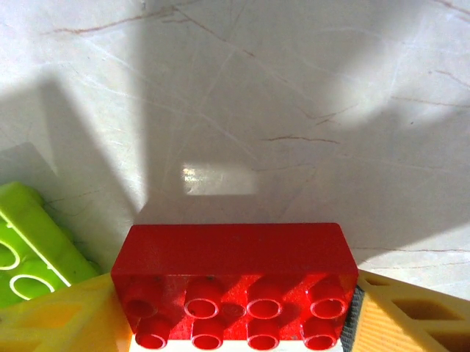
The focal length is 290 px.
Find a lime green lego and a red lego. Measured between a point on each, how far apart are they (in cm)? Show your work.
Lime green lego: at (30, 243), depth ≈ 7.6 cm
Red lego: at (263, 285), depth ≈ 7.2 cm
Offset across the image ≈ 6.2 cm
Depth offset = 7.6 - 7.2 = 0.4 cm
Total distance = sqrt(offset across the image^2 + depth offset^2) = sqrt(6.2^2 + 0.4^2) = 6.2 cm
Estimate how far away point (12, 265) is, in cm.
8.3
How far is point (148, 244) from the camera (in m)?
0.08
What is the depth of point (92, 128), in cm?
7.3
